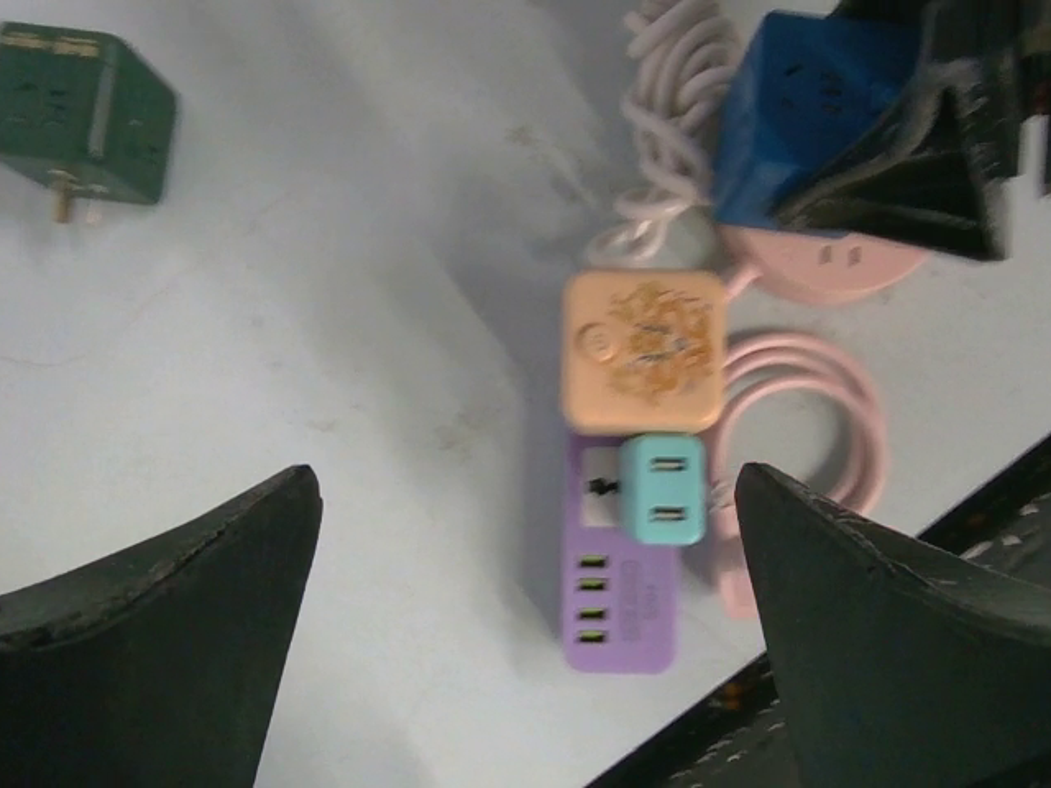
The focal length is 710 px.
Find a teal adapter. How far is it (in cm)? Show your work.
Position in the image: (662, 458)
Edges: (663, 435), (663, 545)
Size in the image = 545 − 435 = 110 px
Physical size ≈ 4.0 cm
Distance from the camera = focal length × physical size / size in the image = 710 × 4.0 / 110 = 25.8 cm
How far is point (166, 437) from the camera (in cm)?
33.2
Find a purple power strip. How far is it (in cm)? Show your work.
Position in the image: (618, 573)
Edges: (564, 553), (679, 558)
Size in the image = √((679 − 564)² + (558 − 553)²) = 115 px
Physical size ≈ 4.8 cm
Distance from the camera = focal length × physical size / size in the image = 710 × 4.8 / 115 = 29.6 cm
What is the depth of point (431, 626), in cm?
32.5
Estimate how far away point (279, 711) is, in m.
0.32
